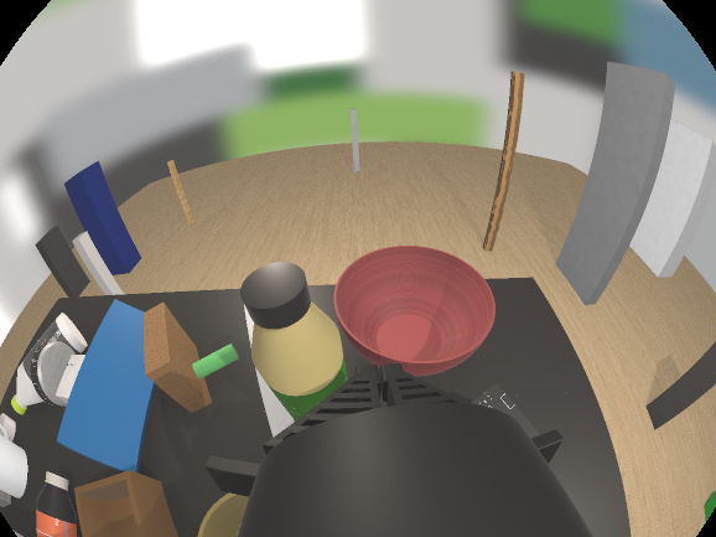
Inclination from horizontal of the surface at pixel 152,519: 90°
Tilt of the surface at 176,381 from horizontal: 90°
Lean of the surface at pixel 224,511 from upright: 5°
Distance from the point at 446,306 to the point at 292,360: 186mm
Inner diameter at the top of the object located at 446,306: 130mm
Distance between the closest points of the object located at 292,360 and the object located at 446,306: 14mm
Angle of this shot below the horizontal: 39°
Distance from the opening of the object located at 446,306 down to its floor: 64mm
